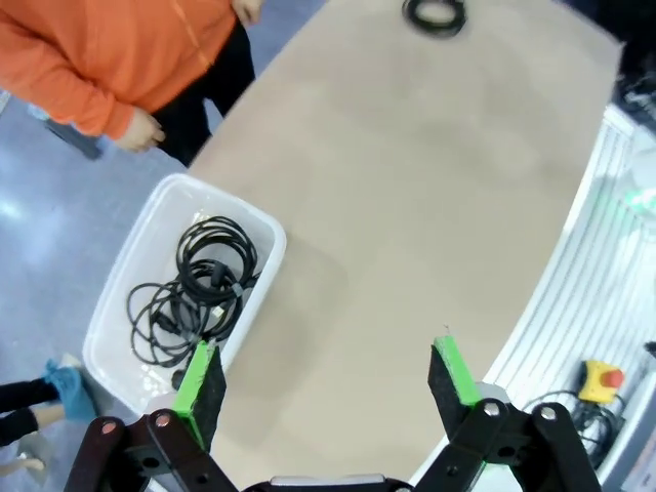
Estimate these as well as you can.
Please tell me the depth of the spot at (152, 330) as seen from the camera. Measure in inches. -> 20.8 inches or so.
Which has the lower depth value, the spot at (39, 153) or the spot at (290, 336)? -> The spot at (290, 336) is in front.
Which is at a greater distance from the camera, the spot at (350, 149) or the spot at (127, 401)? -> The spot at (350, 149), it's more distant.
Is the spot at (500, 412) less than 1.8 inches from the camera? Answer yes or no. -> No
